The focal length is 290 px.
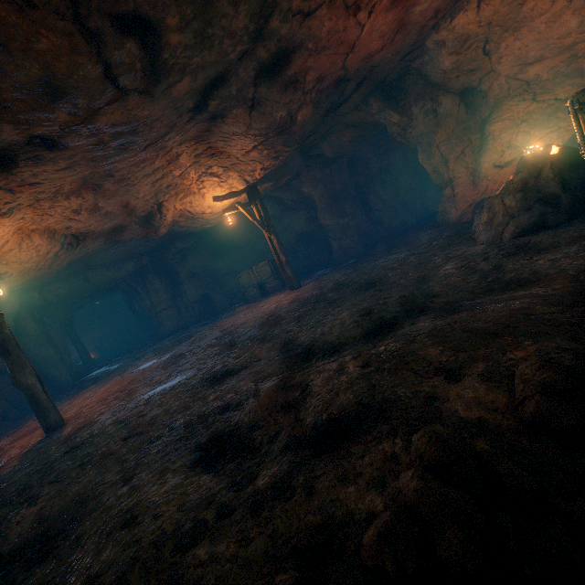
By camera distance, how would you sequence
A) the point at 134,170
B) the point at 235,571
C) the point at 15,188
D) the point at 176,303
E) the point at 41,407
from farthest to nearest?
the point at 176,303, the point at 134,170, the point at 41,407, the point at 15,188, the point at 235,571

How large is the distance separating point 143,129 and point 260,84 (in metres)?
2.60

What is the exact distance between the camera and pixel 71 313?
64.8ft

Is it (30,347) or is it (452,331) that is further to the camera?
(30,347)

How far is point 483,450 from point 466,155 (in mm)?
10589

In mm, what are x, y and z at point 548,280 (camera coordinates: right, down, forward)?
(2825, -136, 3223)

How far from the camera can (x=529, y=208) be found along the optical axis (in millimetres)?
5109

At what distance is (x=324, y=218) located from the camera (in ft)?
49.7

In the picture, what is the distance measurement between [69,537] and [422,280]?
5.67 metres

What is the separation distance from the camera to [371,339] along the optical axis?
3680 mm

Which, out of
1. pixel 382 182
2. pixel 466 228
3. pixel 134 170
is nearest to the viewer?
pixel 134 170

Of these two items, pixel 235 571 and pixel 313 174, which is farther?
pixel 313 174

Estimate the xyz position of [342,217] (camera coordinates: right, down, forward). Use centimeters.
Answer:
(256, -387, 1501)

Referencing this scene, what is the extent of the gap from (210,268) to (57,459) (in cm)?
1664

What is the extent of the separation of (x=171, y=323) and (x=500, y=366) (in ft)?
60.1

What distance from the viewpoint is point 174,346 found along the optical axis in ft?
38.0

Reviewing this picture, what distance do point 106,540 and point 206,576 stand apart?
114 centimetres

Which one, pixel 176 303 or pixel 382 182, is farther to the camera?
pixel 176 303

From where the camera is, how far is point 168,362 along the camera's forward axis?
28.0 ft

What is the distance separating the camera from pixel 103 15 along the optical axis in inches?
132

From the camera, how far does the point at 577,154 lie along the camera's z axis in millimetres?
5387

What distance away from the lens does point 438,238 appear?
9297 millimetres

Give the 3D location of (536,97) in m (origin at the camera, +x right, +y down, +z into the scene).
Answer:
(6.42, -5.14, 7.71)
